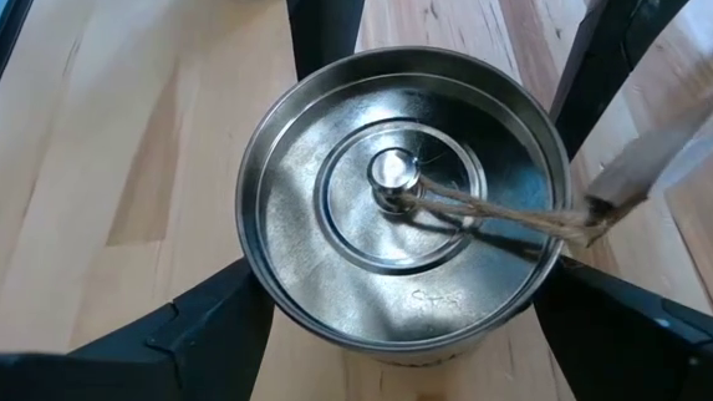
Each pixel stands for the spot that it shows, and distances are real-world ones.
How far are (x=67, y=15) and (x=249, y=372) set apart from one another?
0.270m

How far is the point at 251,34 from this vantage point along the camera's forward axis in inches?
8.61

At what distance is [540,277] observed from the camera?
74 mm

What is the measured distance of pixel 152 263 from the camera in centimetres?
17.1

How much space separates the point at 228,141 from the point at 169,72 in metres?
0.061

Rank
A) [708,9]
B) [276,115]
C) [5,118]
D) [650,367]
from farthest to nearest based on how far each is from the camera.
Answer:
[5,118] > [708,9] > [276,115] > [650,367]

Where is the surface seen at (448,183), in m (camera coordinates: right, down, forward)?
(0.020, -0.004, 0.088)

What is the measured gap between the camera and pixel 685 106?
163 mm

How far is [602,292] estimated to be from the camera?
0.249ft

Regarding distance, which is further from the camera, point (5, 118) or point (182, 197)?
point (5, 118)

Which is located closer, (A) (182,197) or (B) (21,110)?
(A) (182,197)

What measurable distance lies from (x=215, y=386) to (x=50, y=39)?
0.869ft

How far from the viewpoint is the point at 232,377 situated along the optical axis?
7.8 centimetres

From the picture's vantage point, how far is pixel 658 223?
0.476 feet

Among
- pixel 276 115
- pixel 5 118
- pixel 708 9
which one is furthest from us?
pixel 5 118

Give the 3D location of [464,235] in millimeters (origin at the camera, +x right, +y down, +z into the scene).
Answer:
(23, 7, 83)

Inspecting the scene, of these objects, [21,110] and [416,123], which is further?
[21,110]

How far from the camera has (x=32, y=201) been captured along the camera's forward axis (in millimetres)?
194

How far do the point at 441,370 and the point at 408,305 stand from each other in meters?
0.071

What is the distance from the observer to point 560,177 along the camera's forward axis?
0.079 metres

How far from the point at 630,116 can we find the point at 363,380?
152 millimetres

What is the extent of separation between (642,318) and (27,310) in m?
0.213

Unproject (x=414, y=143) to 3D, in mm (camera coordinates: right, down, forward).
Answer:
(14, -13, 93)
